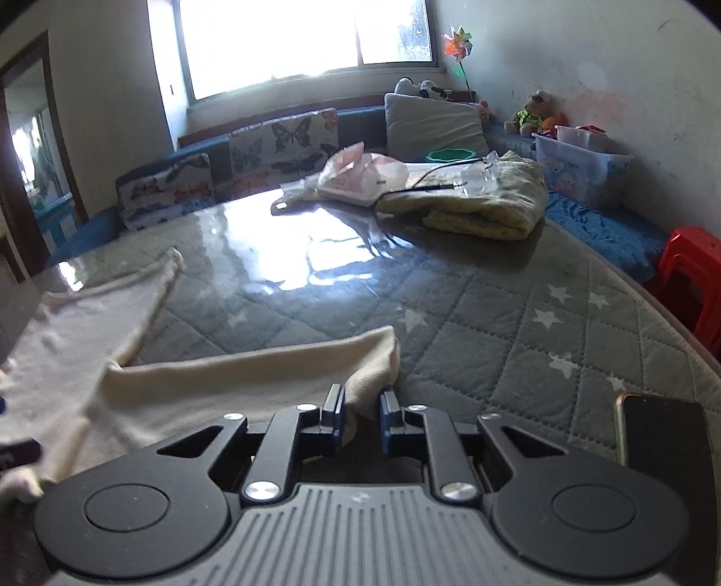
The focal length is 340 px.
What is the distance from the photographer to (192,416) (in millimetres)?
171

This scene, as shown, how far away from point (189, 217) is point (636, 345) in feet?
2.191

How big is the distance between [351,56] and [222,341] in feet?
9.165

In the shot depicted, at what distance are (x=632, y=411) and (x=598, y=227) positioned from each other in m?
1.097

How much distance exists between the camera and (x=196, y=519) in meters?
0.044

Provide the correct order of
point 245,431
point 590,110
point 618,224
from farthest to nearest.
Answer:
1. point 590,110
2. point 618,224
3. point 245,431

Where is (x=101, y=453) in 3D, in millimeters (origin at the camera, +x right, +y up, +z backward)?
(-176, -95, -161)

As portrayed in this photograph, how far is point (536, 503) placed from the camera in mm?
47

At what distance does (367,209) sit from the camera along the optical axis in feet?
1.403

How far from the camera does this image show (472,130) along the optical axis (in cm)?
163.9

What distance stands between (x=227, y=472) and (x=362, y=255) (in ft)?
0.910

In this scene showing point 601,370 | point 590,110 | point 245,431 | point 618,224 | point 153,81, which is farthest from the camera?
point 153,81

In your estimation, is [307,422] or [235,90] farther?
[235,90]

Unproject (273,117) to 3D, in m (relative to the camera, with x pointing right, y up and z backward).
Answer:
(-0.576, 1.293, -1.899)

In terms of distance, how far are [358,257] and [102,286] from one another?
14.71 inches

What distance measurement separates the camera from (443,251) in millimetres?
314

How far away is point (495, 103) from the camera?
175.5cm

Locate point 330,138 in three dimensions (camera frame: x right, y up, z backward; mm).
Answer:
(-166, 946, -1641)

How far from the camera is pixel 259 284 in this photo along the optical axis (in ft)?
1.013

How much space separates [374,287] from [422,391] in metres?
0.115

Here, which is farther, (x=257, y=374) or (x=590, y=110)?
(x=590, y=110)

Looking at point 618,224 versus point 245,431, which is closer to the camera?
point 245,431

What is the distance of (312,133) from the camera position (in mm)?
1607
